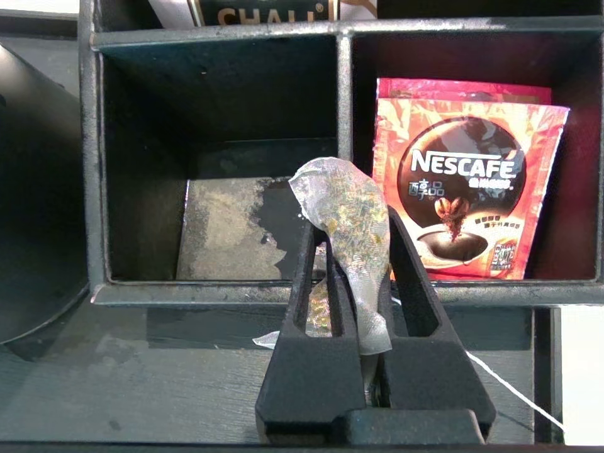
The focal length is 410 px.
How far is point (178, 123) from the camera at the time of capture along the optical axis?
17.7 centimetres

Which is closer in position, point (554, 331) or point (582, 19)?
point (582, 19)

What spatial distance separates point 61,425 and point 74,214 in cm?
9.6

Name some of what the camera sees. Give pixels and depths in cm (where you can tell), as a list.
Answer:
- grey-green mesh tea bag [348, 204]
- black organizer [216, 292]: 13.2 cm

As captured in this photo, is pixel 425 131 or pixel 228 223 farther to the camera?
pixel 228 223

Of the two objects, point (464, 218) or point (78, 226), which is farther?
point (78, 226)

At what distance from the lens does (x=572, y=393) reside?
6.83 inches

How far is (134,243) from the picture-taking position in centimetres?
15.1

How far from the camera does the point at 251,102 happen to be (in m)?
0.164

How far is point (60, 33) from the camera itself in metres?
0.226

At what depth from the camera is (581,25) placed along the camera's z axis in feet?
0.389

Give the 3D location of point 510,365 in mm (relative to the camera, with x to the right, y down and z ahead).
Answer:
(90, 60, 172)

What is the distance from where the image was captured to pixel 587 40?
0.122 metres

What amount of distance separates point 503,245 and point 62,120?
184mm

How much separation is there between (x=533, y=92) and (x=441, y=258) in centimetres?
6.9

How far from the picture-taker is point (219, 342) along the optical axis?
0.187m

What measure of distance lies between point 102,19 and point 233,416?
0.161 metres

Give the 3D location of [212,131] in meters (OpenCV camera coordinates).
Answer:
(-0.040, -0.042, 0.187)
